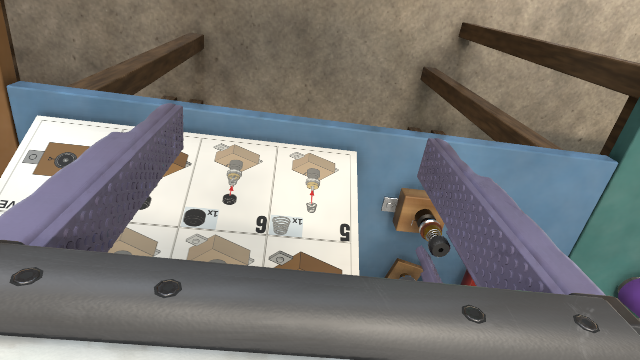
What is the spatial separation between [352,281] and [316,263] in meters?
0.369

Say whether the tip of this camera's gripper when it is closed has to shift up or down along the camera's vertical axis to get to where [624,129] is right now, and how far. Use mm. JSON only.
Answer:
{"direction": "up", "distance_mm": 54}

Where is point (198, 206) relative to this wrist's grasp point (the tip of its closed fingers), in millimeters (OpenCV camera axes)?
(-137, 52, 251)

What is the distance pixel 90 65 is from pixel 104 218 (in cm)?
135.9

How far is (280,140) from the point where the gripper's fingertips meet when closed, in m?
0.328

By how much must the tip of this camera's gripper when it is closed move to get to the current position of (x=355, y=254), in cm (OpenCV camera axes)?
(4.9, 10.8, 24.5)

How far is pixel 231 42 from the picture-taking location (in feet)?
4.016

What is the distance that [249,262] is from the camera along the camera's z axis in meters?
0.430

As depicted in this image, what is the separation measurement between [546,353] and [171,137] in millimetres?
165

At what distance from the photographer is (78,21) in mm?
1180

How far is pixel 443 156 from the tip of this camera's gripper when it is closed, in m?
0.071

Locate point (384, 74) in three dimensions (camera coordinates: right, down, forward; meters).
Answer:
(0.216, -0.353, 1.288)

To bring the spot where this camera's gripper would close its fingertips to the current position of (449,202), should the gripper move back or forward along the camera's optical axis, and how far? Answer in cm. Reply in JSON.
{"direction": "back", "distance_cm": 3.4}

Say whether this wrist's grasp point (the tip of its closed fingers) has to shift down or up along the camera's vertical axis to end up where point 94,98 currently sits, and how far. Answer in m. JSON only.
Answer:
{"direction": "up", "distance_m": 0.085}

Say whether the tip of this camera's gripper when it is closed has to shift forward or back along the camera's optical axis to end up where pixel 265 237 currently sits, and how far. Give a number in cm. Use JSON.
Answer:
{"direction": "forward", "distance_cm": 24.1}

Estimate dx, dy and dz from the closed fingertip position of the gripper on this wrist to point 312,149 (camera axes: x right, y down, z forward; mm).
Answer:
(-3, -22, 320)

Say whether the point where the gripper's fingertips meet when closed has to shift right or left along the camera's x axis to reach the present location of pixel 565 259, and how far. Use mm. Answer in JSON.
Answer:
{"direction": "right", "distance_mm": 83}

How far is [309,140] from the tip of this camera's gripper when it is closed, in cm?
32.7

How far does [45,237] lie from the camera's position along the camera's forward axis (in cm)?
9.3

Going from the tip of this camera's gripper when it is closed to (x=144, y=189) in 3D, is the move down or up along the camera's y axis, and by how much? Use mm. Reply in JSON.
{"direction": "down", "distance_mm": 24}
